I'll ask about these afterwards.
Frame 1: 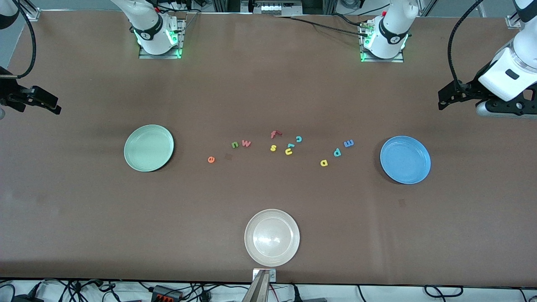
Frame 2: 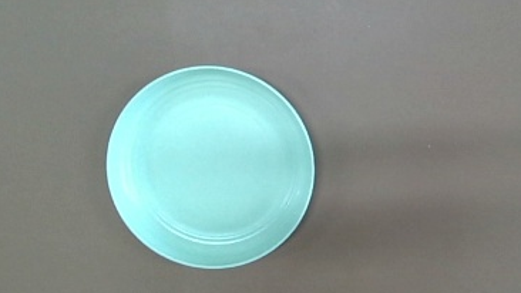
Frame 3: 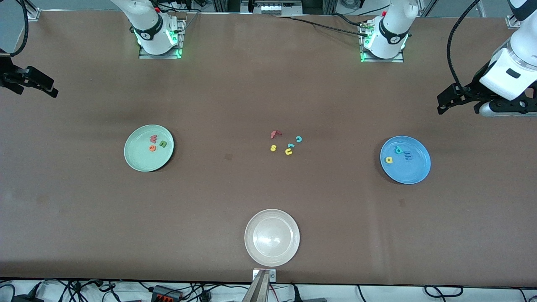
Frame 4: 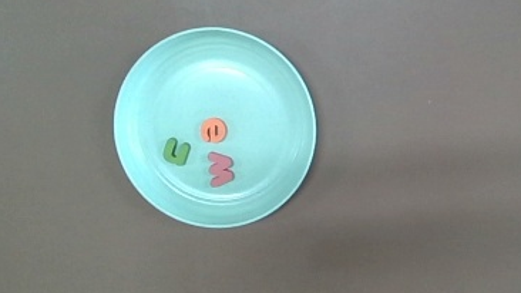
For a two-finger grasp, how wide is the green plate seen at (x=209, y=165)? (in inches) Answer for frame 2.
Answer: I'd put it at 7.8 in.
